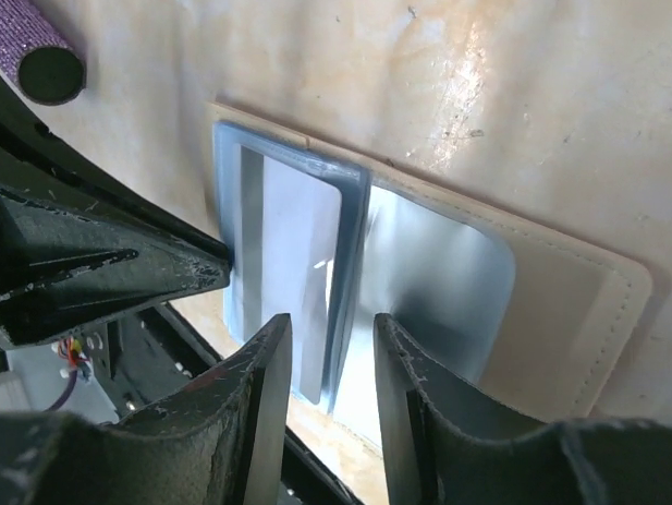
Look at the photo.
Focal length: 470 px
Q: Compute the norm of the vector from the spot at (313, 248) to the spot at (615, 348). In meters, please. Format: JSON
A: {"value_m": 0.092}
Q: Compute the norm of the vector from the spot at (155, 215) to the spot at (377, 320). In meters, please. Format: JSON
A: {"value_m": 0.094}
Q: Compute the norm of the vector from the spot at (303, 17) to the spot at (465, 49). In meters, please. Format: JSON
A: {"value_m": 0.058}
Q: Could you figure out which of the spot at (209, 385) and the spot at (313, 248) is farther away? Format: JSON
A: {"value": "spot at (313, 248)"}
